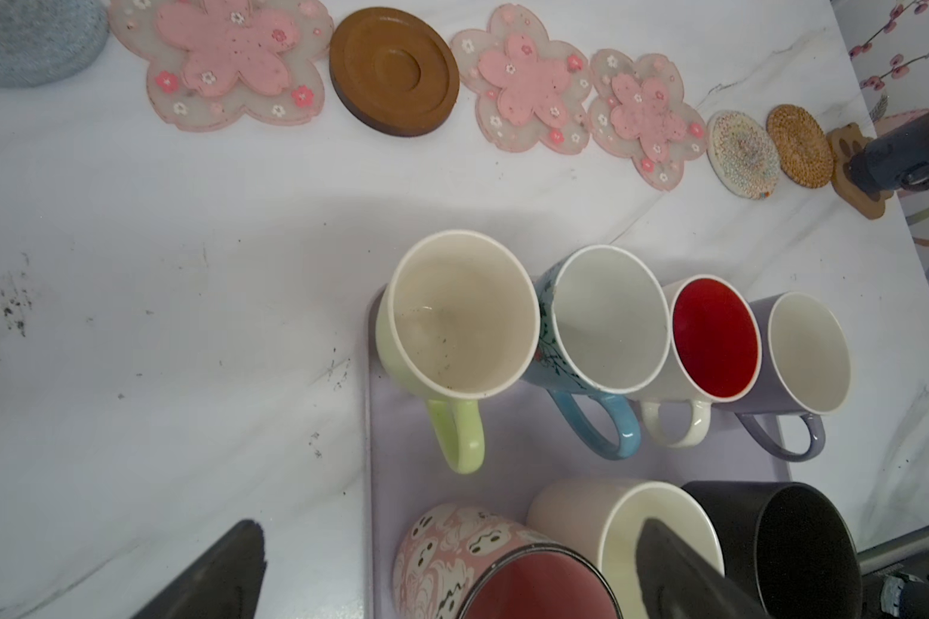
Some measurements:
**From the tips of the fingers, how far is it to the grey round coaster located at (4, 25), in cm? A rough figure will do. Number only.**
41

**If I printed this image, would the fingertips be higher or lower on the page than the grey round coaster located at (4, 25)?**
lower

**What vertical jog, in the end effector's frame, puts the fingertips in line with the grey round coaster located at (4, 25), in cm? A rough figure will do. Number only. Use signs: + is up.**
13

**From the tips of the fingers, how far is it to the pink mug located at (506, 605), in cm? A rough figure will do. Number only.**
21

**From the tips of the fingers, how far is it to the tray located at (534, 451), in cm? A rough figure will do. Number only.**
23

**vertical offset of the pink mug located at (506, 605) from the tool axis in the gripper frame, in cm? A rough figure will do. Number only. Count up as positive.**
-18

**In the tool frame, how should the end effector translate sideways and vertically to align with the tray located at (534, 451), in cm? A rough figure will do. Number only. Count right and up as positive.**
7, -14

